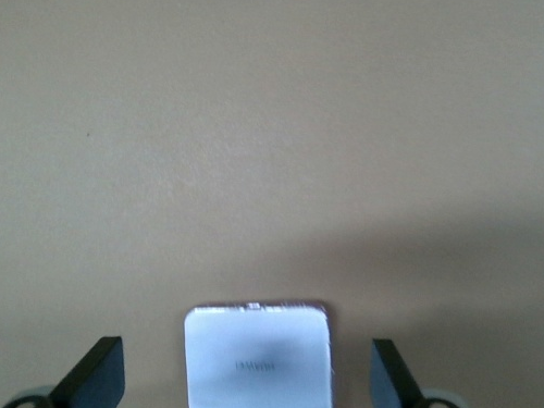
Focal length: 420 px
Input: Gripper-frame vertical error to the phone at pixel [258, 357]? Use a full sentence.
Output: The up/down offset of the phone at pixel [258, 357] from the tool axis, in the tool frame, is 2.6cm down.
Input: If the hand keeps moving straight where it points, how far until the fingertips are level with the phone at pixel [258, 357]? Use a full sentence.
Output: Along where the gripper points, the separation between its tips and the phone at pixel [258, 357] is 4.3cm.
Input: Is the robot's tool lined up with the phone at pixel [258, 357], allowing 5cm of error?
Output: yes
